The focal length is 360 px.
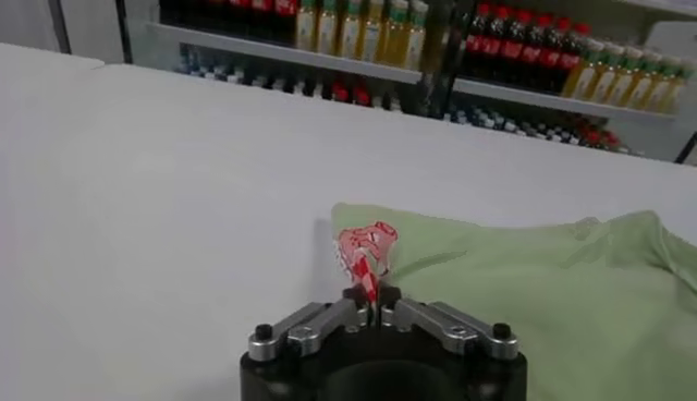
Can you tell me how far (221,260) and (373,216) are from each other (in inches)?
5.15

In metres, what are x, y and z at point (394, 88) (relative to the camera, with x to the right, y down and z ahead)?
(0.184, -0.468, 1.433)

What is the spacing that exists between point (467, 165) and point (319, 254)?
0.866 ft

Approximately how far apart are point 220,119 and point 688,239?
21.50 inches

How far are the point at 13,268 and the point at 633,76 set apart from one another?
5.427 ft

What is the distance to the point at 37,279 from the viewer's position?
0.208 meters

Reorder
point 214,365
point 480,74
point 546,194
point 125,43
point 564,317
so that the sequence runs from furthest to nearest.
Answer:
point 480,74, point 125,43, point 546,194, point 564,317, point 214,365

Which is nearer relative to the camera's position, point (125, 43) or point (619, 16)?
point (125, 43)

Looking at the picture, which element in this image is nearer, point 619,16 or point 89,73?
point 89,73

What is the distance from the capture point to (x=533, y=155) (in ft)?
1.701

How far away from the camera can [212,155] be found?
359 millimetres

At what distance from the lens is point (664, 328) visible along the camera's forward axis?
26.3 cm

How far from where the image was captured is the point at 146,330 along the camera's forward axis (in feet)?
0.636

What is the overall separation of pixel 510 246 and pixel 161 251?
10.98 inches

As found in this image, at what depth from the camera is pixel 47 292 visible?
7.94 inches

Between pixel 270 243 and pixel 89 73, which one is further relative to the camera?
pixel 89 73

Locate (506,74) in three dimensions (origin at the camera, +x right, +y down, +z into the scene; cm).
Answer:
(55.3, -45.9, 124.8)

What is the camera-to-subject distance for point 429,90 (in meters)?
1.153

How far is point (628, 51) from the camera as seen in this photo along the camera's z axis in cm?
121.8

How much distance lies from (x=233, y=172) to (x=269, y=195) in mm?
49

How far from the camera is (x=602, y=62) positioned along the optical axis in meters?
1.231

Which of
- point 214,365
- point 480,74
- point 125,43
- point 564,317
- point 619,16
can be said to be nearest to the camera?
point 214,365

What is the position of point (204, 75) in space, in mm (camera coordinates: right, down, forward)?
(-495, -446, 1225)
